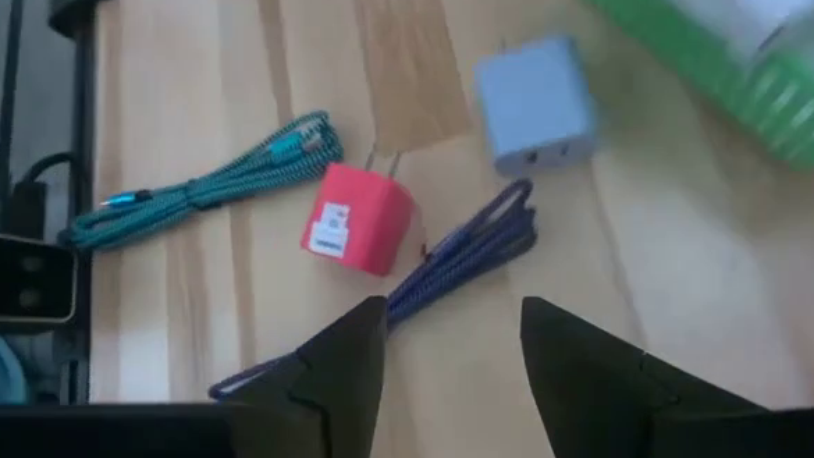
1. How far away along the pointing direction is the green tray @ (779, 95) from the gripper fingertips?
50 millimeters
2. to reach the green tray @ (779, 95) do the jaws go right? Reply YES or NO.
YES
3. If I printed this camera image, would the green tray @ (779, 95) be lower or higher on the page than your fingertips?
higher
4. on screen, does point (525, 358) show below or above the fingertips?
below
